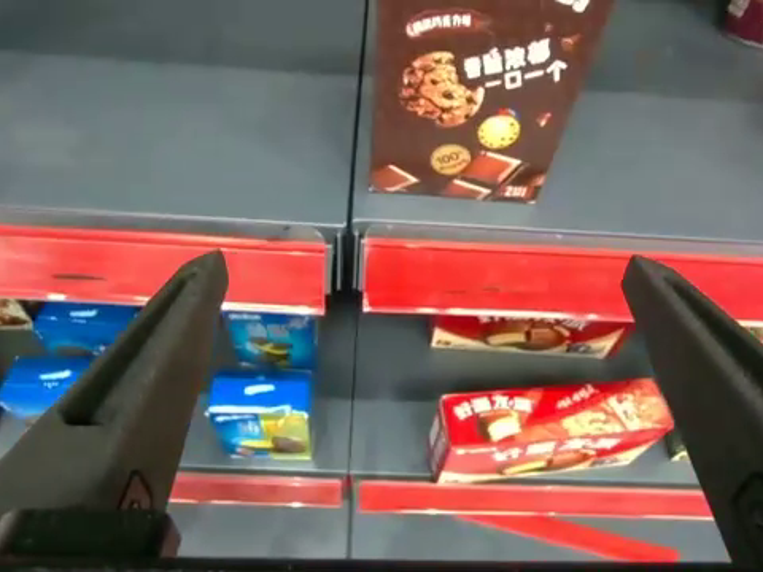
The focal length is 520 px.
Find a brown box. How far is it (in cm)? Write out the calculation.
Location: (484, 61)
Opposite edges: (376, 93), (572, 101)
Size in pixels = sqrt((572 - 376)**2 + (101 - 93)**2) = 196 px
Physical size ~ 8.9 cm
Distance from the camera = focal length * physical size / size in pixels = 520 * 8.9 / 196 = 23.6 cm
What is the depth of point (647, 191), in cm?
29.8
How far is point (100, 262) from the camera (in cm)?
26.2
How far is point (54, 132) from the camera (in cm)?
29.7
